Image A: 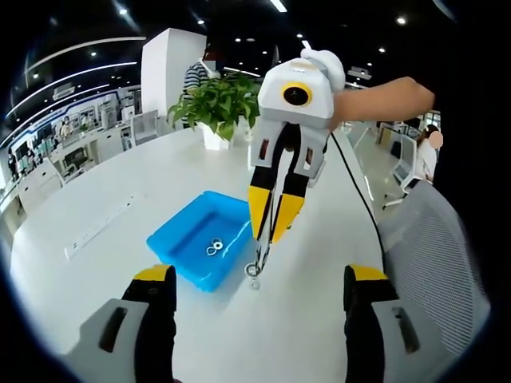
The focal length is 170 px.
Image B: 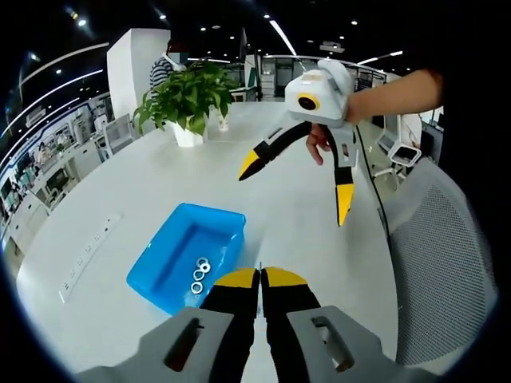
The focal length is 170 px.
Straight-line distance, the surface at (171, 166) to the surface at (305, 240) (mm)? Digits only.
451
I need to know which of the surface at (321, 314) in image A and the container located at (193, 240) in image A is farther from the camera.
container located at (193, 240) in image A
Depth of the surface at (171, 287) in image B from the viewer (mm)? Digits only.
194
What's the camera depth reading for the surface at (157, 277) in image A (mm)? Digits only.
77
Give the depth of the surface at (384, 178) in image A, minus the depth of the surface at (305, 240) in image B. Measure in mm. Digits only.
2143
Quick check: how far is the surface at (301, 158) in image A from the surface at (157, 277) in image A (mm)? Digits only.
157
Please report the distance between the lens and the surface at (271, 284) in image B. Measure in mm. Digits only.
84
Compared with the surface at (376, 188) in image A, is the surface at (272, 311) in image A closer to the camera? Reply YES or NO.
YES.
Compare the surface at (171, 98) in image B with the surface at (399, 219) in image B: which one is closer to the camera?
surface at (399, 219) in image B
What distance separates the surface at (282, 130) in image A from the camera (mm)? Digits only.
178
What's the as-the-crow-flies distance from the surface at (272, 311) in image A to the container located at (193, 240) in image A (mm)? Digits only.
183
